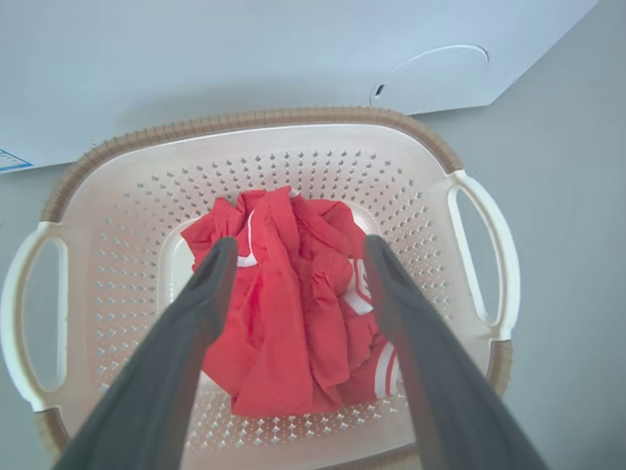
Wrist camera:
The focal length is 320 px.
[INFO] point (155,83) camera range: 25.6 centimeters
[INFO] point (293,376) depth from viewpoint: 21.9 centimeters
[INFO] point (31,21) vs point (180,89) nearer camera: point (31,21)
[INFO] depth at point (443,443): 5.2 centimeters
